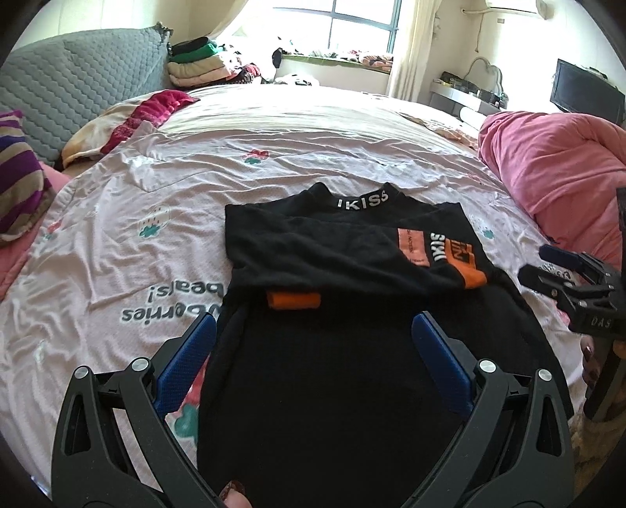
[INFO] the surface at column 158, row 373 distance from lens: 6 cm
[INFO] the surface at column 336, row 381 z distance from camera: 18 cm
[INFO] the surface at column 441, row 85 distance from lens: 214 cm
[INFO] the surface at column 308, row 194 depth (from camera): 37 cm
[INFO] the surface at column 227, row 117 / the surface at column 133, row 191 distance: 51 cm
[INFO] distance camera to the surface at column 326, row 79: 226 cm
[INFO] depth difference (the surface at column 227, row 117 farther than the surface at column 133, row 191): 36 cm
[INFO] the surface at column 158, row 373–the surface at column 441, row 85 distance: 337 cm
